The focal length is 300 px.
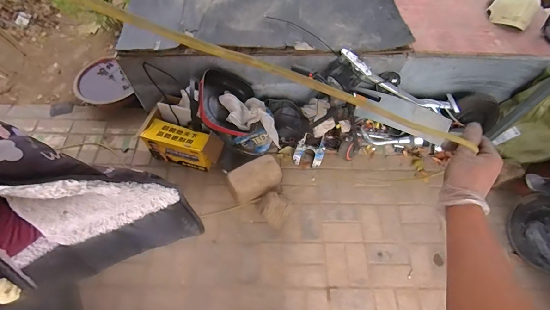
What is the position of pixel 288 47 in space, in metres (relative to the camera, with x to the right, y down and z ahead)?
(0.062, -0.489, 1.352)

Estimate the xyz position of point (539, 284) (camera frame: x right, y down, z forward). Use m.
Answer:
(1.109, 0.542, 1.246)

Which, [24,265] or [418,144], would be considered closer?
[24,265]

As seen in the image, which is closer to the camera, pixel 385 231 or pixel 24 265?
pixel 24 265

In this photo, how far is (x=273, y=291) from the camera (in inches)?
48.50

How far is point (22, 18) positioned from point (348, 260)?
255.5 centimetres

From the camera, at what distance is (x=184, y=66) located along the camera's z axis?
54.74 inches

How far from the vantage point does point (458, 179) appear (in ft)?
1.40

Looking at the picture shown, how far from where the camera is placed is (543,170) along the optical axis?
1551 mm

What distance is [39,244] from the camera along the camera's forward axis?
2.870 ft

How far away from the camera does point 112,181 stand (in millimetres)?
638

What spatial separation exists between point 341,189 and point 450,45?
33.92 inches

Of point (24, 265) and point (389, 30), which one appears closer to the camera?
point (24, 265)

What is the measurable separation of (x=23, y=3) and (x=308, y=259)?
2618mm

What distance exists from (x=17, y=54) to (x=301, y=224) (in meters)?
1.16

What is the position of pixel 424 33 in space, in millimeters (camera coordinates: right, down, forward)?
(740, -598, 1464)

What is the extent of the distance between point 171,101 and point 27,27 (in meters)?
1.33

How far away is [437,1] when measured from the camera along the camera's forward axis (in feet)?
5.36

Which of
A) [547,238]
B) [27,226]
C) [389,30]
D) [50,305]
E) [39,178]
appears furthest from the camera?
[389,30]

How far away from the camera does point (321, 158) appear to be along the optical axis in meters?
1.50

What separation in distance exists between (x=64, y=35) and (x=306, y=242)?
81.49 inches

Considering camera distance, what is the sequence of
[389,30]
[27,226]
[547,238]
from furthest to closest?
[389,30]
[547,238]
[27,226]

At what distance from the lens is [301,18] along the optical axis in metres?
1.49
